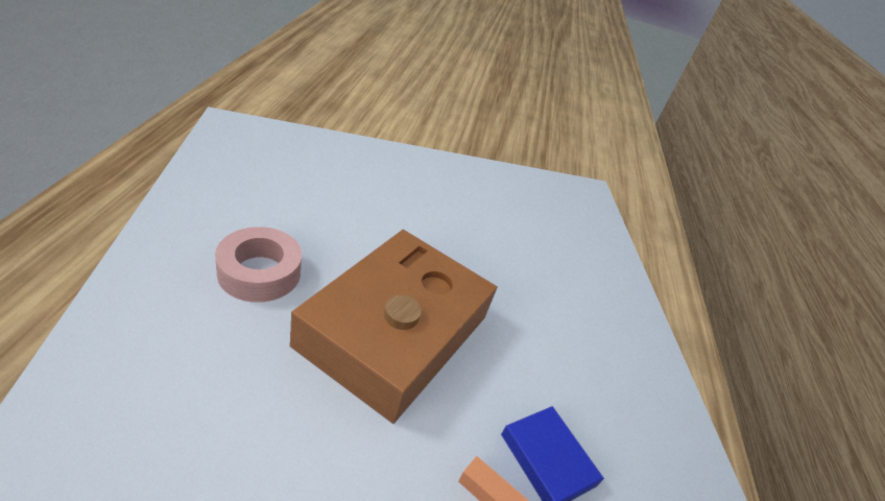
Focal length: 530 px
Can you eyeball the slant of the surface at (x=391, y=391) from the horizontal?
89 degrees
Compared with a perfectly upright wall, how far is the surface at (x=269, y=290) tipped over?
0 degrees
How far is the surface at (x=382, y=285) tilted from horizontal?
0 degrees
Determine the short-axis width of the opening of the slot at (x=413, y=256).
0.8 cm
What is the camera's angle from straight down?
50 degrees
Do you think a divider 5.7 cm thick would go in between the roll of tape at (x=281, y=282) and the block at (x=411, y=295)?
No
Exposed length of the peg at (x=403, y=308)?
0.7 cm
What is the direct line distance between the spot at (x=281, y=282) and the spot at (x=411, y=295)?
8.9 cm
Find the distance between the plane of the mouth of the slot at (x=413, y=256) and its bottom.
0.5 cm
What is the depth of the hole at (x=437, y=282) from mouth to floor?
0.6 cm
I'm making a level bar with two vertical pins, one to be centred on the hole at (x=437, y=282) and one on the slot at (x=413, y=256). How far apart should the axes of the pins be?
2.8 cm
